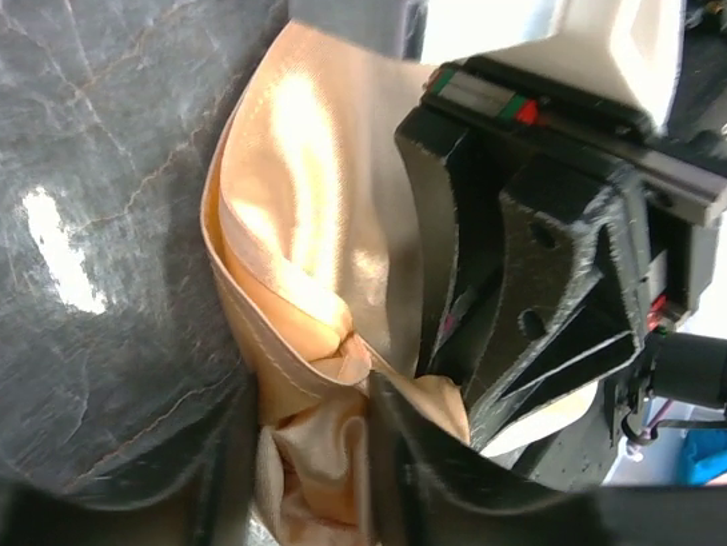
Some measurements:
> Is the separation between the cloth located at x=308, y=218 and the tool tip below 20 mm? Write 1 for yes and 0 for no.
0
